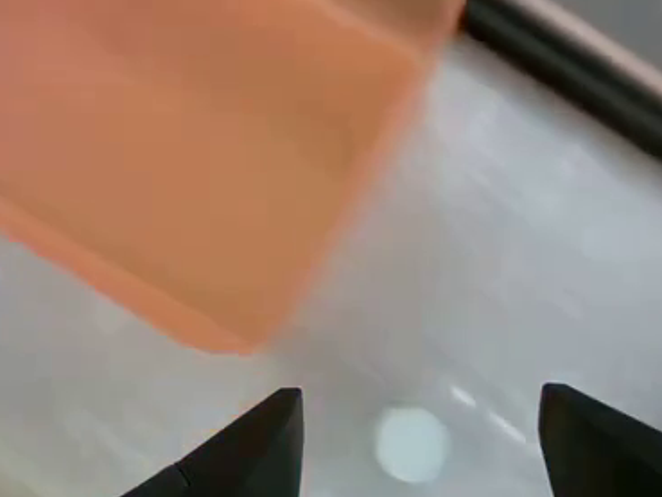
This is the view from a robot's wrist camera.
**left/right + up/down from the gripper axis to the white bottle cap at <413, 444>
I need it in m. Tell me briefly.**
It's 0.004m right and 0.094m down in the gripper's frame.

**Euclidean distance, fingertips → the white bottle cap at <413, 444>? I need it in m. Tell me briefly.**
I estimate 0.167m.

